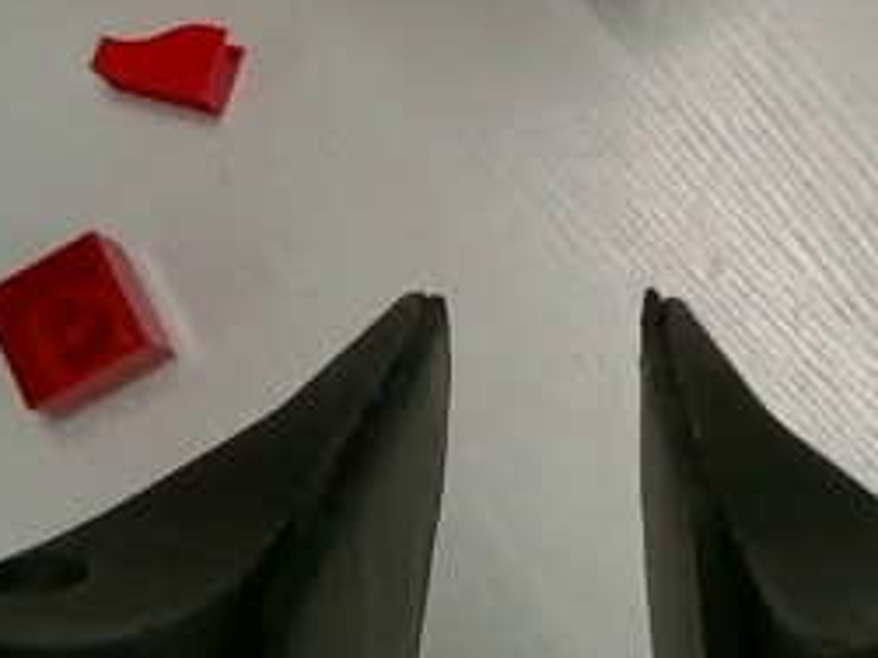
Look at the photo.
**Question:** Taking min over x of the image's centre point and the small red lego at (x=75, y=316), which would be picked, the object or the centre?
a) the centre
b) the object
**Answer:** b) the object

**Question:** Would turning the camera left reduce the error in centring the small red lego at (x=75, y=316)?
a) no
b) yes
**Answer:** b) yes

